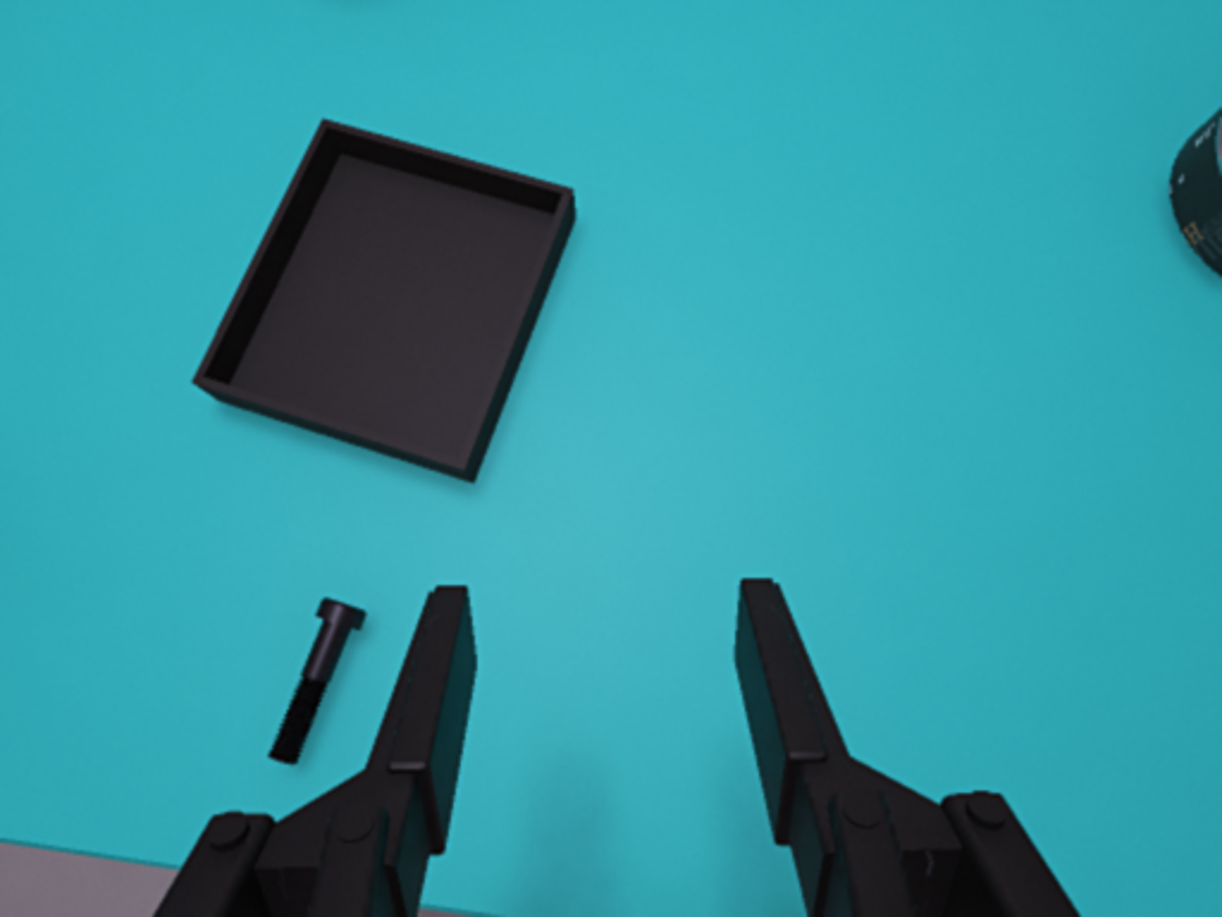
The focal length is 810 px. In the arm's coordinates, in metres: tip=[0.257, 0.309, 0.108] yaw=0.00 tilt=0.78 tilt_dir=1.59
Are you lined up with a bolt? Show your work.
Bolt: at (316, 677)
Spot straight below the gripper: (613, 651)
Offset right in the picture ≈ -0.095 m
Offset up in the picture ≈ -0.006 m
Picture right, in the arm's axes = (cos(yaw), sin(yaw)) = (cos(0.00), sin(0.00)) = (1.000, 0.000)
Picture up, in the arm's axes = (-sin(yaw), cos(yaw)) = (0.000, 1.000)
Move = offset right · picture right + offset up · picture up = -0.095 · (1.000, 0.000) + (-0.006) · (0.000, 1.000) = (-0.095, -0.006) m
Goal = tip + move = (0.257, 0.309) + (-0.095, -0.006) = (0.162, 0.303) m
Length of the move = √((-0.095)² + (-0.006)²) = 0.095 m
Lined up (within 0.02 m)? 0.095 ≥ 0.02, so no
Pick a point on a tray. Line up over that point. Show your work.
Tray: at (392, 299)
Spot straight below the gripper: (613, 651)
Offset right in the picture ≈ -0.079 m
Offset up in the picture ≈ 0.131 m
Picture right, in the arm's axes = (cos(yaw), sin(yaw)) = (cos(0.00), sin(0.00)) = (1.000, 0.000)
Picture up, in the arm's axes = (-sin(yaw), cos(yaw)) = (0.000, 1.000)
Move = offset right · picture right + offset up · picture up = -0.079 · (1.000, 0.000) + 0.131 · (0.000, 1.000) = (-0.079, 0.131) m
Goal = tip + move = (0.257, 0.309) + (-0.079, 0.131) = (0.178, 0.440) m
Length of the move = √((-0.079)² + 0.131²) = 0.153 m
Lined up already (within 0.02 m)? 0.153 ≥ 0.02, so no
